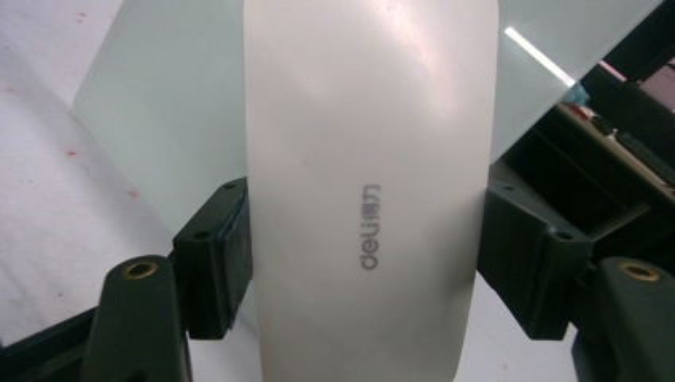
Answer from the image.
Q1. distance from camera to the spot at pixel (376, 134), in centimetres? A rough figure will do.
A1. 8

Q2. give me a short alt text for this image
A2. black gripper holding a white deli-branded object

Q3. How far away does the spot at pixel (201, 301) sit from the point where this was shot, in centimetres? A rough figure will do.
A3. 7

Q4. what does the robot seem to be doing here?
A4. it seems to be gripping a white deli-branded object from both sides.

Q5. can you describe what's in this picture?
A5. a smooth white object with rounded corners and a grey deli logo is held between two dark gripper fingers. behind it there's a pale greenish panel and a white surface with a few small red marks. some dark furniture and clutter show up on the right side.

